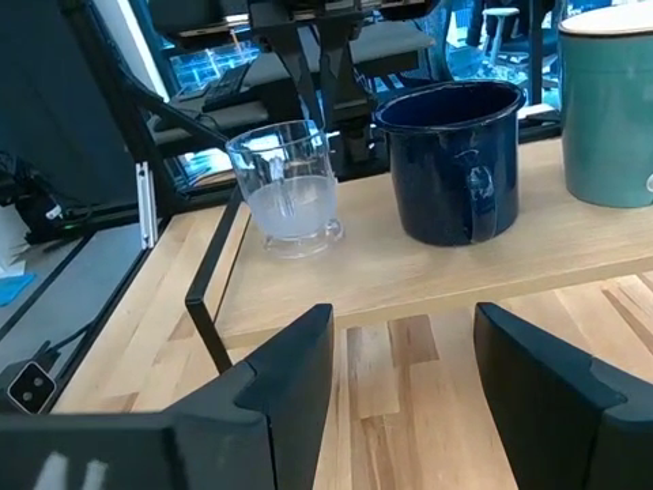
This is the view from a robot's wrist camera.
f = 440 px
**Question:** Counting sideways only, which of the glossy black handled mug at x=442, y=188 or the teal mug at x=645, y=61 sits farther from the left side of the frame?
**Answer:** the teal mug

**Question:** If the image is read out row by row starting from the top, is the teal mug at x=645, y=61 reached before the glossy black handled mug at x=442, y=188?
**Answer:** yes

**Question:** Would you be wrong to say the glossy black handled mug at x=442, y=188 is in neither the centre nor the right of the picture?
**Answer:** yes

